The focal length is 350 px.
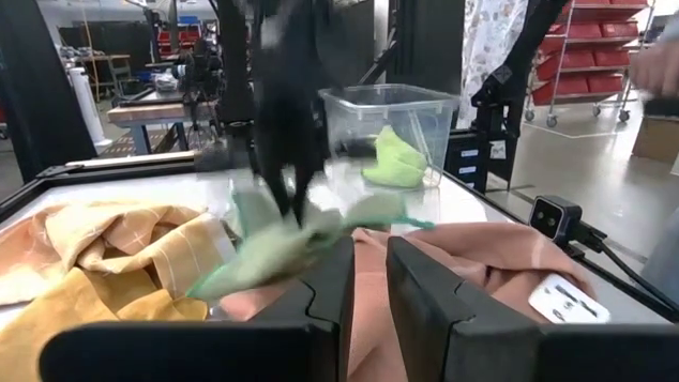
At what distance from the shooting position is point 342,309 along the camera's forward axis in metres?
0.064

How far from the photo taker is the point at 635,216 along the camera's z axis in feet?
8.324

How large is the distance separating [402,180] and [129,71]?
5619mm

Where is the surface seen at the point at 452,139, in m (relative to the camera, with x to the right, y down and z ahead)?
(0.277, -0.126, 0.849)

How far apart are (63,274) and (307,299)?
16.68 inches

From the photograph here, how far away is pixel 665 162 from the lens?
3.487m

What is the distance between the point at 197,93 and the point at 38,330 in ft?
5.745

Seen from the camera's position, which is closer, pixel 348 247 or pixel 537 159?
pixel 348 247

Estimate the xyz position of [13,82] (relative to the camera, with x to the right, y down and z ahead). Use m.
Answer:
(-2.510, -0.832, 2.668)

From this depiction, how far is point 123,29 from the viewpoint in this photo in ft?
15.547

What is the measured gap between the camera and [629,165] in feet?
11.328

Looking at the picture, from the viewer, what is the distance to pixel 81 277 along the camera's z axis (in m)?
0.332

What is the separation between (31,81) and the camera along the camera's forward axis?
2.758m

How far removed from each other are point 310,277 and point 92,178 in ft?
2.591

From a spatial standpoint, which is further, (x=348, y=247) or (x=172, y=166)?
(x=172, y=166)

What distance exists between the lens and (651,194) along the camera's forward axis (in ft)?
9.380

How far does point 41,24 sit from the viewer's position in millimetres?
2735

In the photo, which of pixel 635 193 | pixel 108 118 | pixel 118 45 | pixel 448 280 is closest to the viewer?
pixel 448 280

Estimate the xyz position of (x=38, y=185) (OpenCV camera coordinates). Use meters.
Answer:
(-0.572, -0.010, 0.655)

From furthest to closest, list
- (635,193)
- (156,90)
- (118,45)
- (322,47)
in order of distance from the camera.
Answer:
(118,45), (635,193), (156,90), (322,47)

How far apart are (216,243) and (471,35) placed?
3.090m

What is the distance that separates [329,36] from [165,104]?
1.771 metres

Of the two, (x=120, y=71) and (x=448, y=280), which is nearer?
(x=448, y=280)
